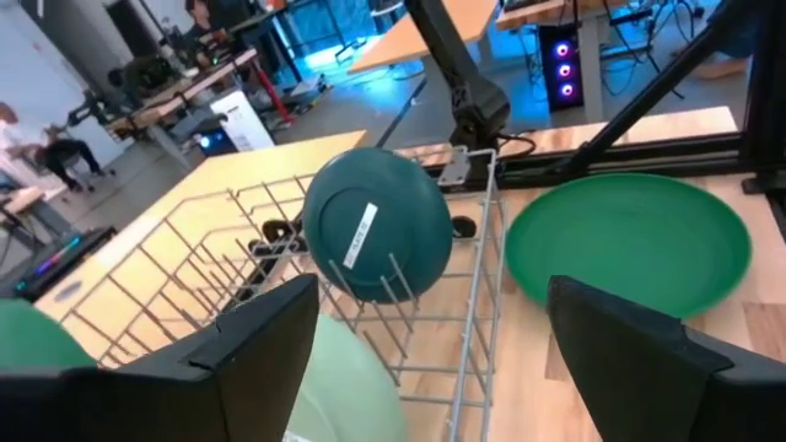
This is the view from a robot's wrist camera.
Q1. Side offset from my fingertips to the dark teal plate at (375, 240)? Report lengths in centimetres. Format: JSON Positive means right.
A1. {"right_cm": -3.6}

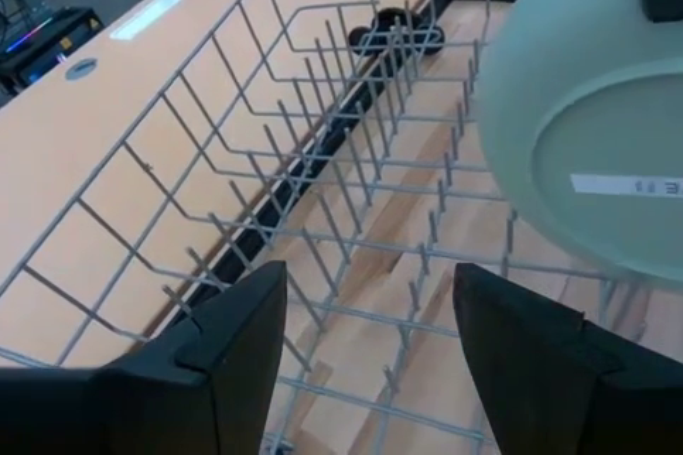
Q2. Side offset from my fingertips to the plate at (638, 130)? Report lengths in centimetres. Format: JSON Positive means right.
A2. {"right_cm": 11.2}

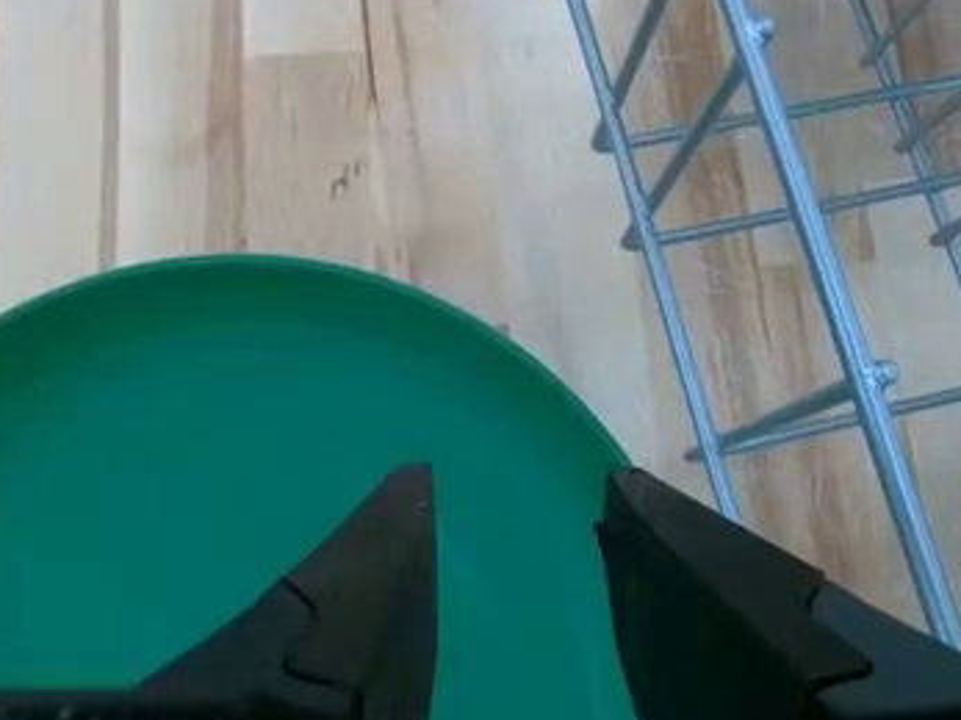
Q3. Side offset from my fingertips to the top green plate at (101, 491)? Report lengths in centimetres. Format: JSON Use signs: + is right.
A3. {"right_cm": -11.1}

